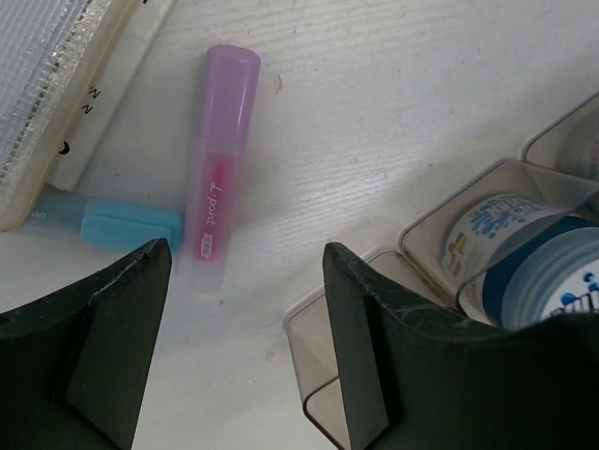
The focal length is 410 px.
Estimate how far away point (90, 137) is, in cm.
18.9
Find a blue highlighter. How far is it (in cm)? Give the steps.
Position in the image: (118, 226)
Endpoints: (100, 246), (107, 200)
Apparent size = √((107 − 100)² + (246 − 200)²) = 47 px
Real size ≈ 2.2 cm
Depth = focal length × real size ÷ apparent size = 410 × 2.2 ÷ 47 = 19.2 cm
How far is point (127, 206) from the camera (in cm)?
19.5
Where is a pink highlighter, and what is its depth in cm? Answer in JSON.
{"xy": [233, 66], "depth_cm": 17.3}
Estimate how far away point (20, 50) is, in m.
0.160
